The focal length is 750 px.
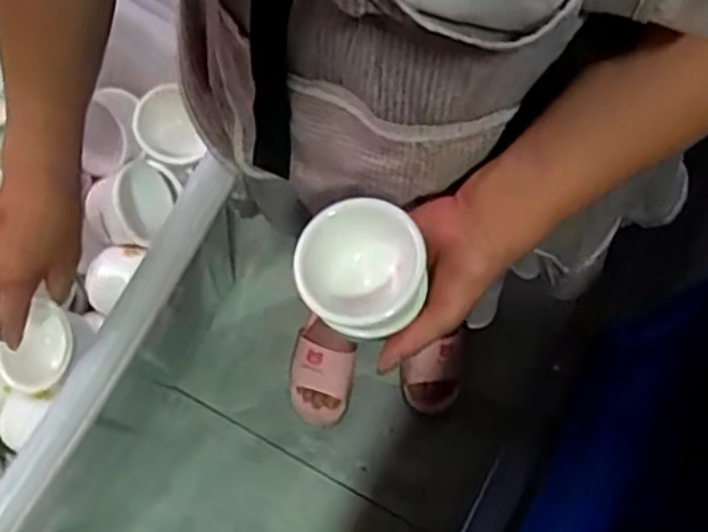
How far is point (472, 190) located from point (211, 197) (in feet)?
0.87

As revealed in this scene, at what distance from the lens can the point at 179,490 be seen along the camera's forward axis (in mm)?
1170

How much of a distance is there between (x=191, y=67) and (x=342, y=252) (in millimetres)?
223

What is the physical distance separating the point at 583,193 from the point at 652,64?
0.272ft

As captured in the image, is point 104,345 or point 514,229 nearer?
point 514,229

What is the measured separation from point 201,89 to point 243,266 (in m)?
0.68

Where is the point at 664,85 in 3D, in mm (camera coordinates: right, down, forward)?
(167, -97, 400)

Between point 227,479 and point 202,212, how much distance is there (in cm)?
67.0

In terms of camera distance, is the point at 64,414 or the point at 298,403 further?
the point at 298,403

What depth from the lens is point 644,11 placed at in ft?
1.04

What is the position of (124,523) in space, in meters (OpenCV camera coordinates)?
(-0.347, 0.389, 1.135)

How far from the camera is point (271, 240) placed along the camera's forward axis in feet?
4.34

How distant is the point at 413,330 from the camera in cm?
48.2

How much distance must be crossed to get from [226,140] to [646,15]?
398mm

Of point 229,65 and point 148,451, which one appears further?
point 148,451

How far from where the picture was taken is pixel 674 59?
395mm

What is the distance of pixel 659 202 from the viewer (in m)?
0.66

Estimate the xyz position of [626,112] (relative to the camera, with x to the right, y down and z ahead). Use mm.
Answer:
(152, -85, 415)

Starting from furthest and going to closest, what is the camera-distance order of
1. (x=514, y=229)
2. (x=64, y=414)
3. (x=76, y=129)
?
(x=64, y=414) → (x=76, y=129) → (x=514, y=229)

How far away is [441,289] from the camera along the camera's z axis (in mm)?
479

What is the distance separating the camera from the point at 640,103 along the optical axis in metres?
0.41

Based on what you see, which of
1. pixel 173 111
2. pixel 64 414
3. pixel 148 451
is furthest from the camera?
pixel 148 451

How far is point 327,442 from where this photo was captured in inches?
47.20
